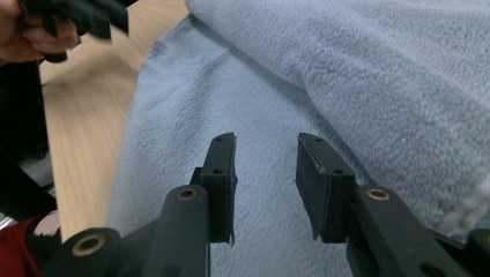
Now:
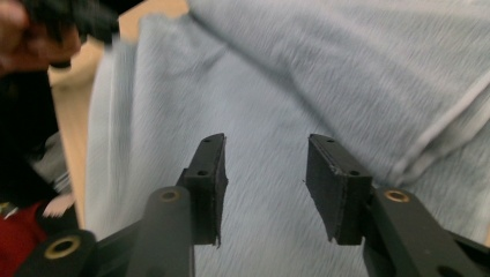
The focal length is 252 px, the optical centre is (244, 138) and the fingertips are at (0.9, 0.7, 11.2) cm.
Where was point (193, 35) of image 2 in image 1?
[193, 37]
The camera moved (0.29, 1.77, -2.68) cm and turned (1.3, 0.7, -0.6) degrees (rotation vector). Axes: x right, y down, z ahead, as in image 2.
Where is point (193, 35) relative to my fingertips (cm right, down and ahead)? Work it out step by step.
Match in image 1: (193, 37)
Lens distortion: small
Without the rotation = (193, 37) rotated by (-1.3, -0.7, 0.6) degrees = (191, 43)
Shift in y = 43 − 35 = 8 px, too small to triangulate
Estimated depth ≈ 30.8 cm
Right of the camera = (x − centre x) × depth / focal length = (193 − 244) × 30.8 / 252 = -6.2 cm
Down from the camera = (y − centre y) × depth / focal length = (35 − 138) × 30.8 / 252 = -12.6 cm
Offset = (right, down, depth) − fingertips = (-6.2, -12.6, 30.8) − (0.9, 0.7, 11.2) = (-7.1, -13.3, 19.6) cm
Between the fingers? no
